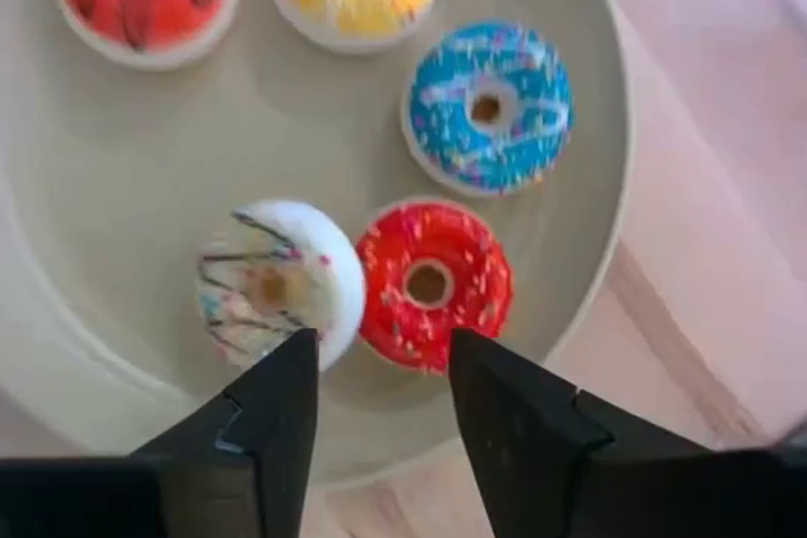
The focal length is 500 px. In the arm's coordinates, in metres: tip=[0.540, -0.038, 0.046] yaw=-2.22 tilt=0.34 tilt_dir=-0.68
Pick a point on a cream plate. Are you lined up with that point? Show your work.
Cream plate: at (31, 329)
Going straight down, the gripper lands at: (386, 340)
Error right in the image ≈ -0.105 m
Error up in the image ≈ 0.002 m
Image right, in the arm's axes = (cos(yaw), sin(yaw)) = (cos(-2.22), sin(-2.22)) = (-0.605, -0.797)
Image up, in the arm's axes = (-sin(yaw), cos(yaw)) = (0.797, -0.605)
Move = error right * image right + error up * image up = -0.105 * (-0.605, -0.797) + 0.002 * (0.797, -0.605) = (0.065, 0.082) m
New position = tip + move = (0.540, -0.038) + (0.065, 0.082) = (0.605, 0.044) m
Distance to move = sqrt(0.065^2 + 0.082^2) = 0.105 m
Lined up (within 0.02 m)? 0.105 >= 0.02, so no
